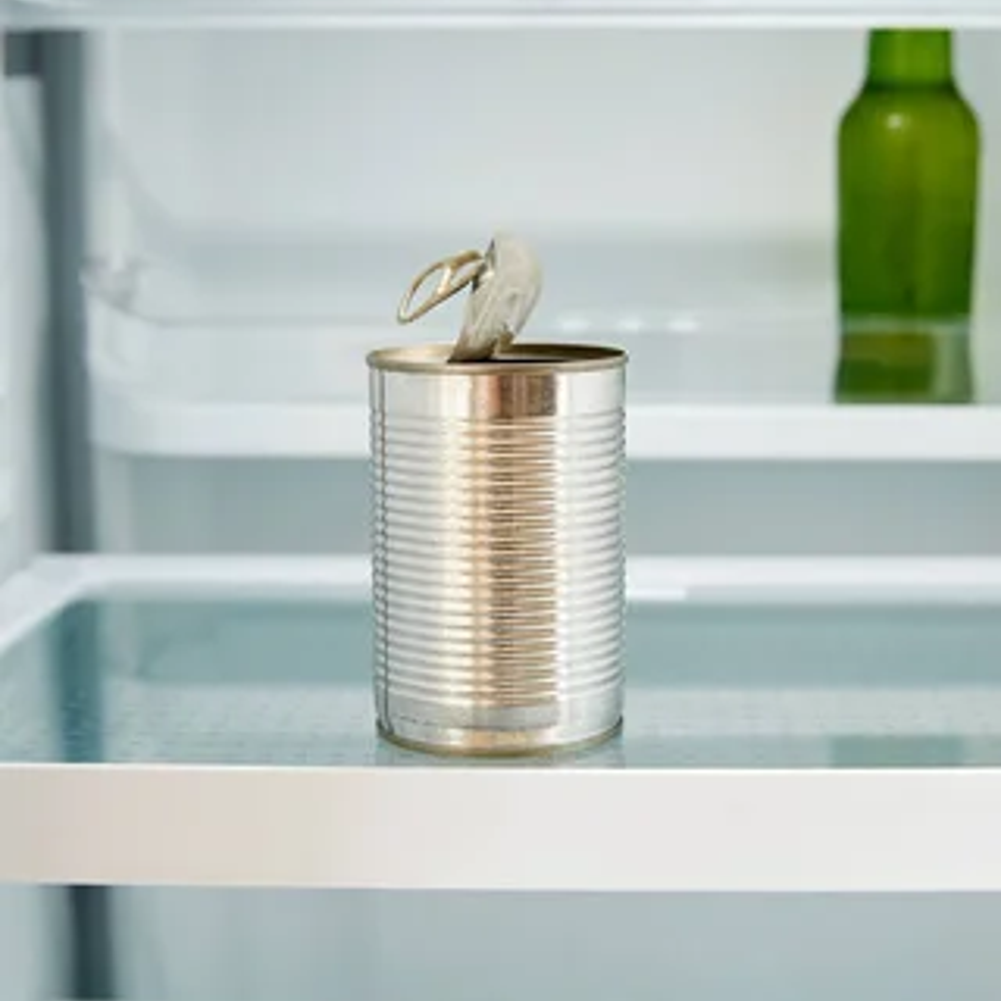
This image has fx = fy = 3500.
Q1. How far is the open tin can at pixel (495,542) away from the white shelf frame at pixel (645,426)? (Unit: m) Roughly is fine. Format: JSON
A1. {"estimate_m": 0.2}

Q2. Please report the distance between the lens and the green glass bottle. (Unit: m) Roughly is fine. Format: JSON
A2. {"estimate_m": 1.3}

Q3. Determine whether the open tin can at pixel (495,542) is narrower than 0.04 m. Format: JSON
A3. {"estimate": false}

